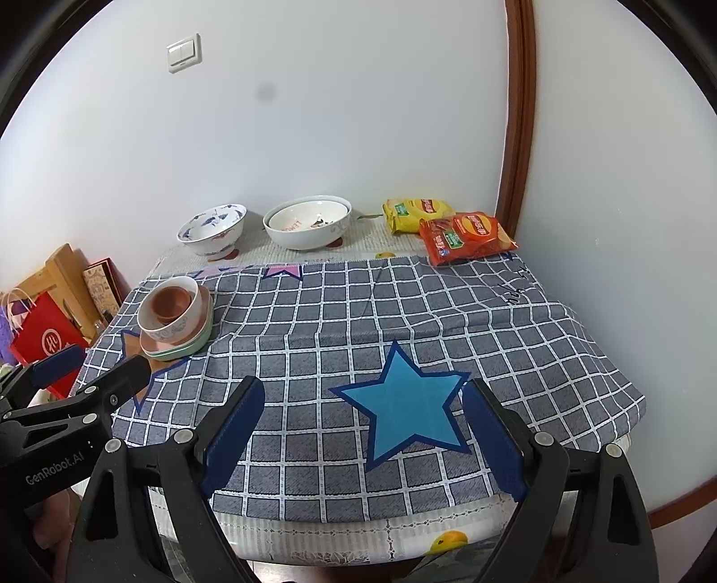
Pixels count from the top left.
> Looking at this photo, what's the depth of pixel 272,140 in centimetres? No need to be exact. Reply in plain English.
54 centimeters, roughly.
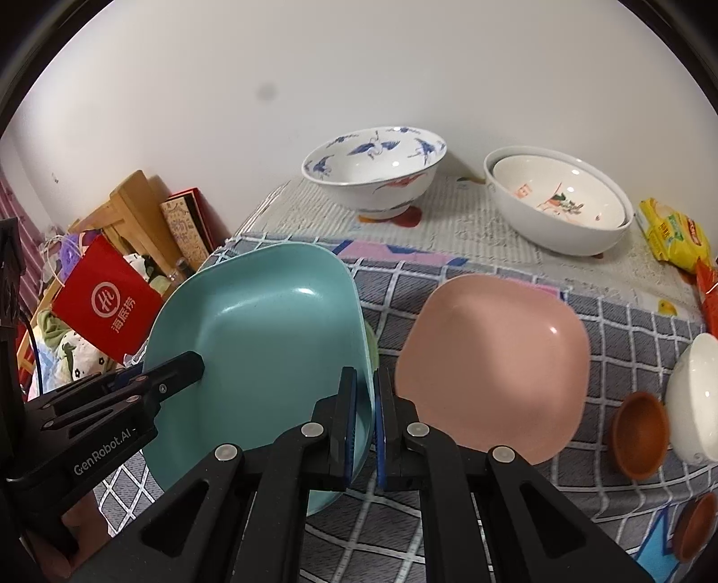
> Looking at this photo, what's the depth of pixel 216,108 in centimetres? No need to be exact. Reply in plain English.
38 centimeters, roughly.
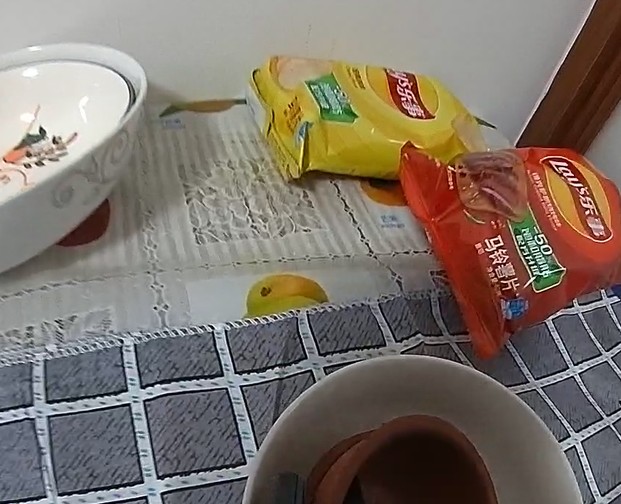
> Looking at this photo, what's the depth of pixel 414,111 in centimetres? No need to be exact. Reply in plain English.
31 centimeters, roughly.
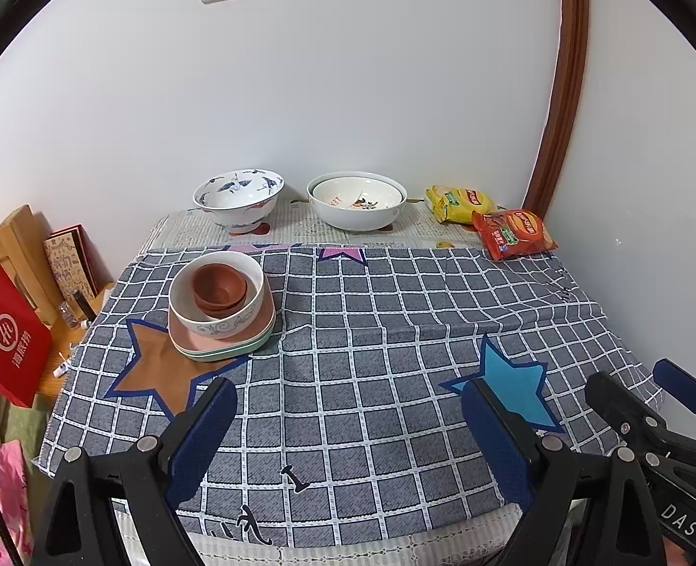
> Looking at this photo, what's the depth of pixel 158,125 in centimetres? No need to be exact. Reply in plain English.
48 centimeters, roughly.
